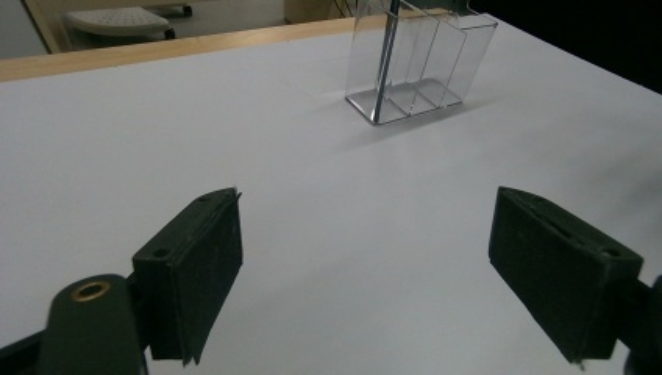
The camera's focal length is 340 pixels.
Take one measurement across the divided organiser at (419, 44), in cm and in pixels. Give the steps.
True size: about 13.2 cm
Edge pixels: (350, 62), (480, 62)
Apparent size = 480 - 350 = 130 px
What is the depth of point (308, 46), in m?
0.437
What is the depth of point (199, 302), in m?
0.071
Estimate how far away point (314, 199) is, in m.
0.254
